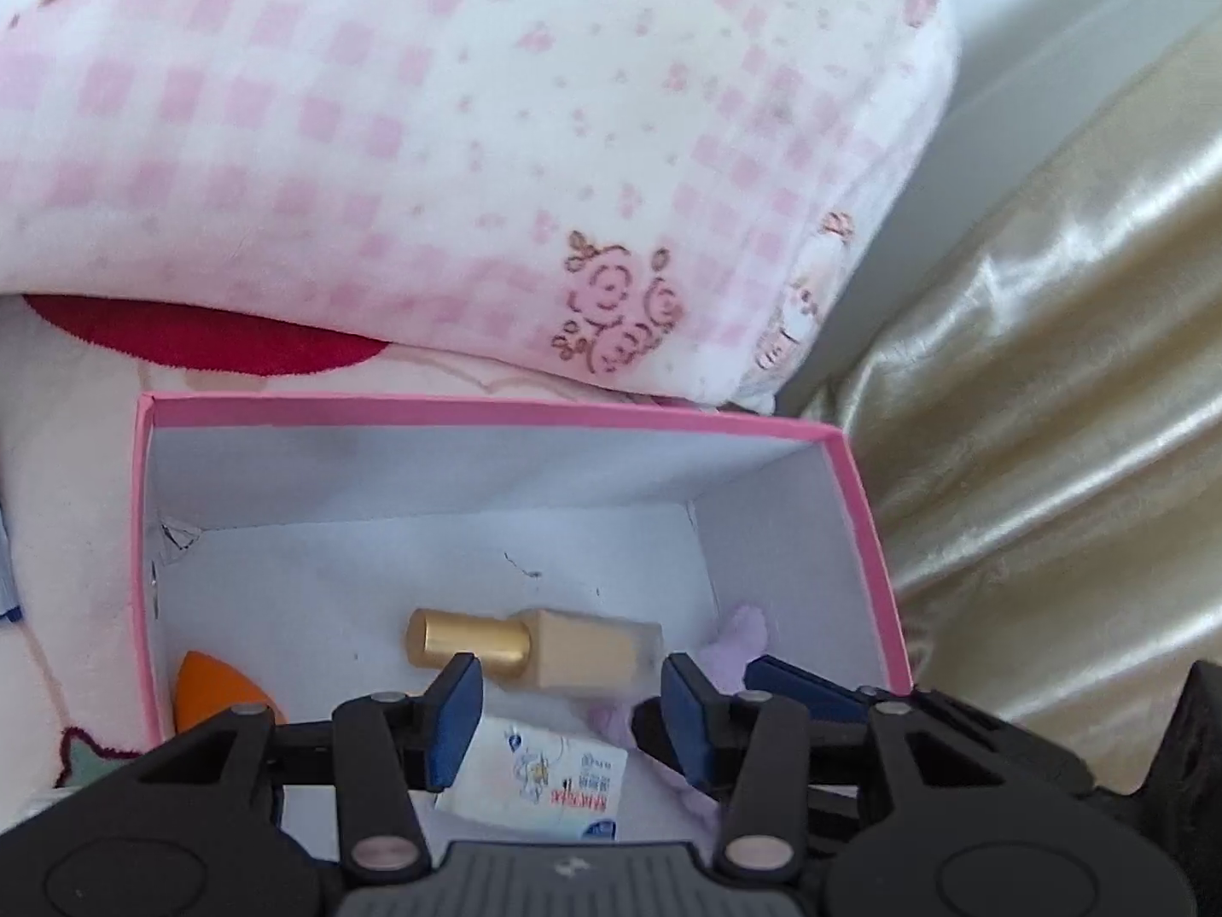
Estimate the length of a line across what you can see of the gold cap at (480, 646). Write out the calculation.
Real size ~ 5.0 cm
Opposite edges: (405, 637), (530, 652)
Size in the image = sqrt((530 - 405)**2 + (652 - 637)**2) = 126 px
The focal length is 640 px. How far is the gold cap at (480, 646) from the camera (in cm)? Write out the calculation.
Distance = focal length * real size / size in the image = 640 * 5.0 / 126 = 25.4 cm
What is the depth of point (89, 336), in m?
0.20
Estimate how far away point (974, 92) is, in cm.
52.4
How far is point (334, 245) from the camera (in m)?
0.21
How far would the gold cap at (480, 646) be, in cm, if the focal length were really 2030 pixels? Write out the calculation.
Distance = focal length * real size / size in the image = 2030 * 5.0 / 126 = 80.6 cm
